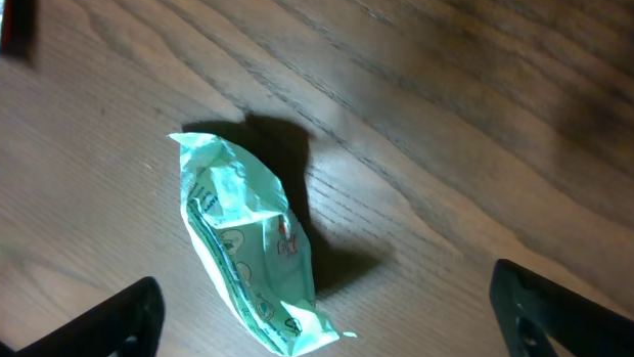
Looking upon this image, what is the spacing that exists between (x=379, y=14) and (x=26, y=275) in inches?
13.64

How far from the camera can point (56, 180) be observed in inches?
8.61

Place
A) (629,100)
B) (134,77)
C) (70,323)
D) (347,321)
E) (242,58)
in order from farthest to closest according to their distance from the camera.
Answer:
(347,321) → (134,77) → (242,58) → (629,100) → (70,323)

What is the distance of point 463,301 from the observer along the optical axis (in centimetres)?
15.8

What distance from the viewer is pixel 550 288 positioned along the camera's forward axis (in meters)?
0.07

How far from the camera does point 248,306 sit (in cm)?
13.9

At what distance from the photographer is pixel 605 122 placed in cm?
11.3

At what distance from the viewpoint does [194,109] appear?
0.16 meters

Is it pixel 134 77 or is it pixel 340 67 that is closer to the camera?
pixel 340 67

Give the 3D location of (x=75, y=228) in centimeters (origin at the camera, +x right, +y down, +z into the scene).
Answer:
(-17.2, 3.6, 23.3)

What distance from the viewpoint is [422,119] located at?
0.431 feet

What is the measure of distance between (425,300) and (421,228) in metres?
0.04

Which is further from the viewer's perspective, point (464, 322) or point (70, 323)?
point (464, 322)

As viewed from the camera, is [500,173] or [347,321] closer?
[500,173]

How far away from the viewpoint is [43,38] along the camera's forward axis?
6.88 inches

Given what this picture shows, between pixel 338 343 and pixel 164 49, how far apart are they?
0.602ft

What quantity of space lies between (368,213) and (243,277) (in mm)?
62

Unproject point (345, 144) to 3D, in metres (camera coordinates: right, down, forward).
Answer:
(0.012, -0.015, 0.146)

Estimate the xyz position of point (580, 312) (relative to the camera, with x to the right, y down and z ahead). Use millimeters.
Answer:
(51, 26, 64)

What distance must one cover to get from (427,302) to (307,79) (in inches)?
4.79

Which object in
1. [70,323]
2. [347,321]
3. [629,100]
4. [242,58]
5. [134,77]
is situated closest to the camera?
[70,323]

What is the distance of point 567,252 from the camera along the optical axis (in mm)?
134
